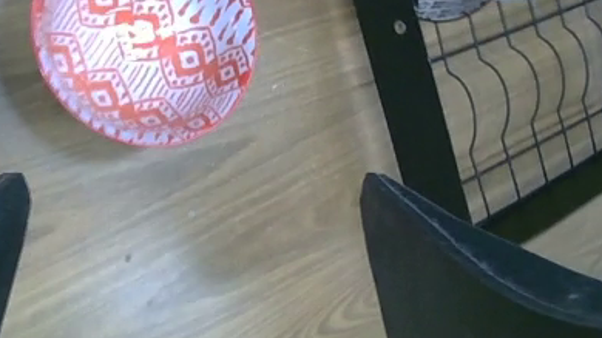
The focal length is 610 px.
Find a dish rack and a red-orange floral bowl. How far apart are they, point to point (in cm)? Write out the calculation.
Dish rack: pixel (525, 105), depth: about 50.2 cm
Red-orange floral bowl: pixel (144, 20), depth: about 34.5 cm
Offset in the image plane: about 30.2 cm
Depth offset = 50.2 - 34.5 = 15.7 cm
Distance = sqrt(offset in the image plane^2 + depth offset^2) = sqrt(30.2^2 + 15.7^2) = 34.0 cm
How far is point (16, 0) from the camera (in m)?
0.325
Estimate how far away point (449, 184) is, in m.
0.369
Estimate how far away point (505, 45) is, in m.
0.496
